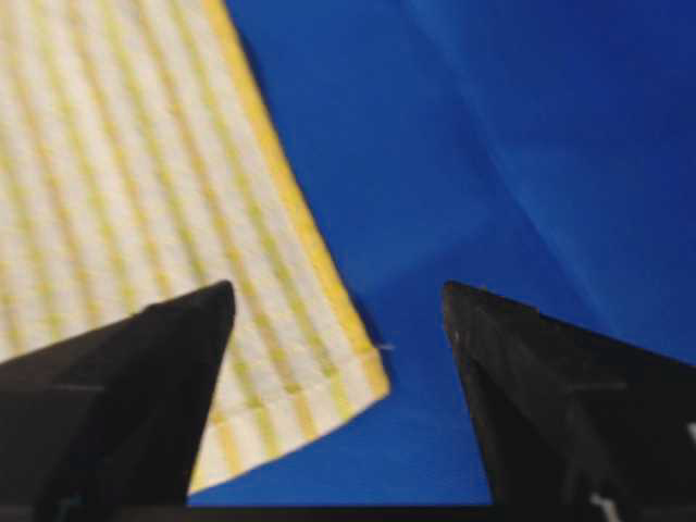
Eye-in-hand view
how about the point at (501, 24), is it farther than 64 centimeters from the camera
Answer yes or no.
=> No.
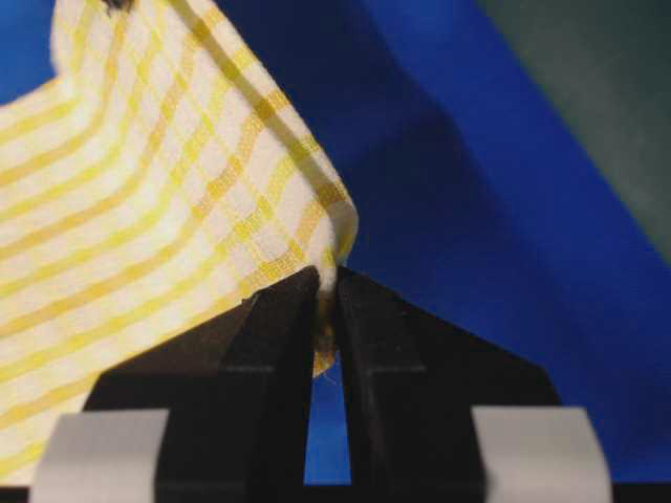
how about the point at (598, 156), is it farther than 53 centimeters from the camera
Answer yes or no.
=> No.
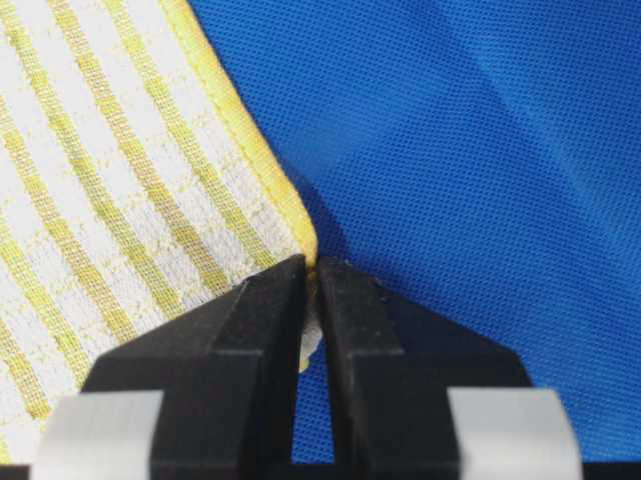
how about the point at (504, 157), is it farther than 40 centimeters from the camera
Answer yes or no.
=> No.
